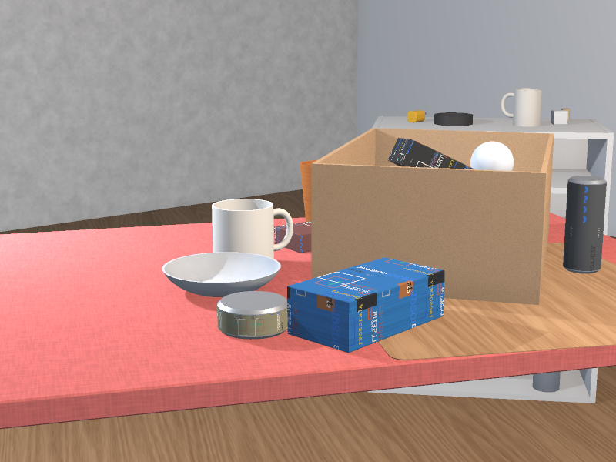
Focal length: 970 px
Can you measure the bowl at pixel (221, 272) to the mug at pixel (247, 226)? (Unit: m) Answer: About 0.07 m.
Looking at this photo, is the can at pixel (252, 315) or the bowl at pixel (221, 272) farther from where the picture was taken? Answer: The bowl.
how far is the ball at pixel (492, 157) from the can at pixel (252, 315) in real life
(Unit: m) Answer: About 0.56 m.
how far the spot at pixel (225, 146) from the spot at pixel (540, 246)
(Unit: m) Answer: About 3.96 m.
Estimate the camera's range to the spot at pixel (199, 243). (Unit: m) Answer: About 1.57 m.
